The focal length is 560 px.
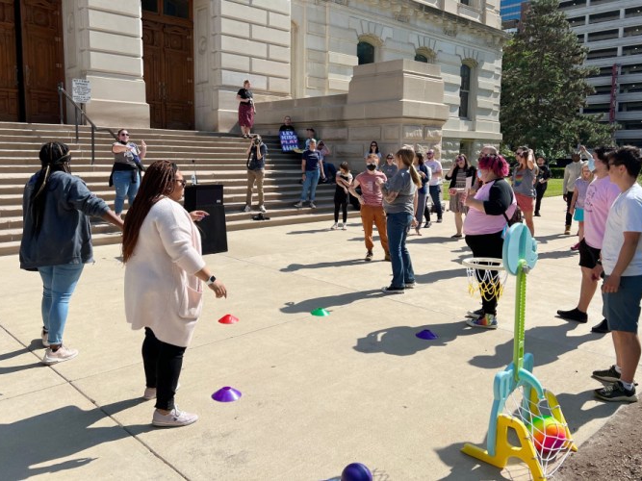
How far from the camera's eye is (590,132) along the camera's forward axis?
54.9 metres

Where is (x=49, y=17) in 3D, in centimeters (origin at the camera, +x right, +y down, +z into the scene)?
(-883, -725, 1800)

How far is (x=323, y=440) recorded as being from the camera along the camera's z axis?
11.7 feet

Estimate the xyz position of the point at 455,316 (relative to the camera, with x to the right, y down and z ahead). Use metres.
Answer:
(1.53, 0.86, 6.41)

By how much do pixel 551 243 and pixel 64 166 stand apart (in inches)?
388

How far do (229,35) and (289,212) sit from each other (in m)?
8.94

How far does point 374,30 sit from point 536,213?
13.3 m

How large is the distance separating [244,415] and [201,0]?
19.2 m

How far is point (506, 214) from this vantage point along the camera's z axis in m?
5.94

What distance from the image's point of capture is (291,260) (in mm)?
9444

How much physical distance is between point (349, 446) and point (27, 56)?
726 inches

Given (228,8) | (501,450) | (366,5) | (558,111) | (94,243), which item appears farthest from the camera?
(558,111)

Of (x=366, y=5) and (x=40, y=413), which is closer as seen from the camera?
(x=40, y=413)

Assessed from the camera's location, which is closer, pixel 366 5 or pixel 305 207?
pixel 305 207

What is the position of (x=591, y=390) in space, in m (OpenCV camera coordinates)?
(2.12, 1.17, 4.43)

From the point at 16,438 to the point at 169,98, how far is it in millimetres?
18763

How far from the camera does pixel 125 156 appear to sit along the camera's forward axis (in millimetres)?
10942

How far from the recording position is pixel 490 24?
3190 centimetres

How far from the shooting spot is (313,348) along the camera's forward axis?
525 centimetres

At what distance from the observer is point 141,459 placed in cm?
333

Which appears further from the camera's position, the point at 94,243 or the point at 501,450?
the point at 94,243

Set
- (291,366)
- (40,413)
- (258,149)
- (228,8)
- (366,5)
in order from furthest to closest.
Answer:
1. (366,5)
2. (228,8)
3. (258,149)
4. (291,366)
5. (40,413)

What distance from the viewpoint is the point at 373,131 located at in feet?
54.5
